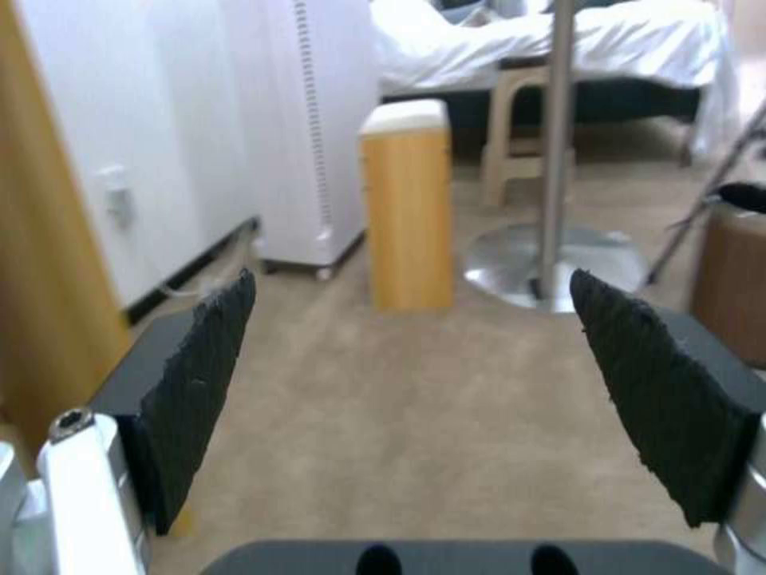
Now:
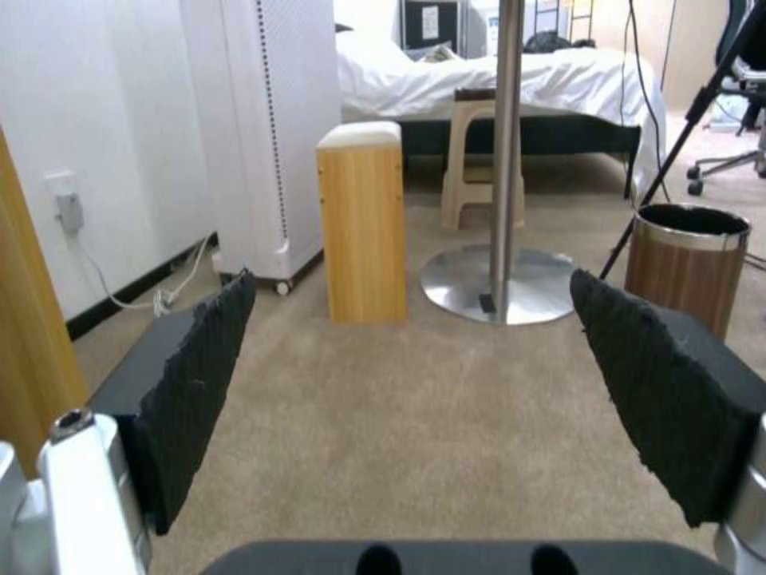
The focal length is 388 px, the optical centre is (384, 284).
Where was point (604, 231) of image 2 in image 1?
[661, 205]
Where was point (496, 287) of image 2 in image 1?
[546, 271]
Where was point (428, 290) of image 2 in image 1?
[473, 275]
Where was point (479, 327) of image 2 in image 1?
[529, 316]
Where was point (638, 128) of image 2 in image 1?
[702, 89]
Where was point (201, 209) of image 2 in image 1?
[242, 194]
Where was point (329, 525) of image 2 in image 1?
[383, 529]
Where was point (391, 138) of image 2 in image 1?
[437, 121]
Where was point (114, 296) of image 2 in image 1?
[163, 284]
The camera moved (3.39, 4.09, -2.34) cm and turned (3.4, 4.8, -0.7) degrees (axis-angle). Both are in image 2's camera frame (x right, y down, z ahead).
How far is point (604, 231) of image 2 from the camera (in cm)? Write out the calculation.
In image 1: (661, 205)
Lens distortion: small, but non-square pixels can throw off triangulation
Depth by eye: about 167.6 cm
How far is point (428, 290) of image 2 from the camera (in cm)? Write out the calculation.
In image 1: (473, 275)
Lens distortion: small
Without the rotation = (473, 275) rotated by (-3.4, -4.8, 0.7) degrees = (439, 299)
Shift in x = 439 - 428 = 11 px
Pixels from centre = 439 - 384 = 55 px
Depth = (focal length * move right - pixels from centre * move ahead) / shift = (388 * 3.39 - 55 * (-2.34)) / 11 = (1315.32 - (-128.7)) / 11 = 1444.02 / 11 = 131.3 cm
